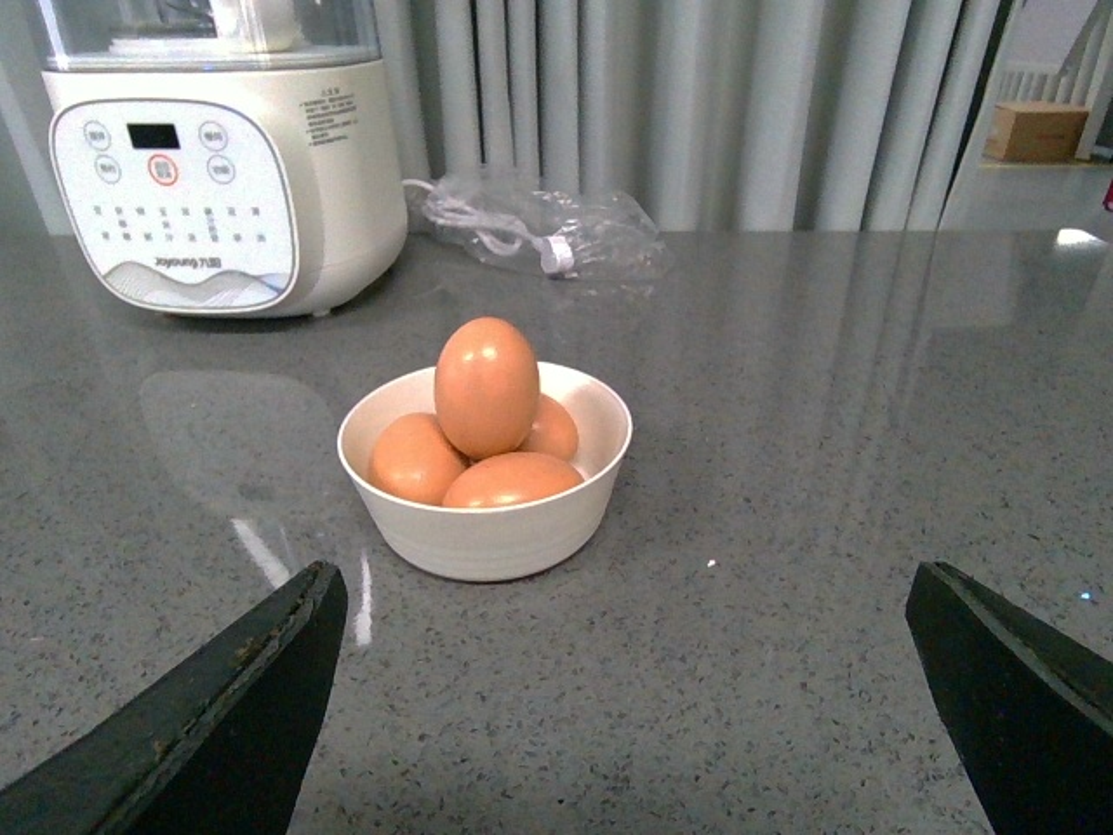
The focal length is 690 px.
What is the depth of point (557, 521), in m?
0.25
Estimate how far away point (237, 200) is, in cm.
42.2
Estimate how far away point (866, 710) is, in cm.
22.0
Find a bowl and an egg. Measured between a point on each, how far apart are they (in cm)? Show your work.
Bowl: at (585, 507), depth ≈ 25.7 cm
Egg: at (487, 387), depth ≈ 26.0 cm
Offset in the image plane ≈ 5.8 cm
Depth offset = 26.0 - 25.7 = 0.3 cm
Distance = sqrt(offset in the image plane^2 + depth offset^2) = sqrt(5.8^2 + 0.3^2) = 5.8 cm
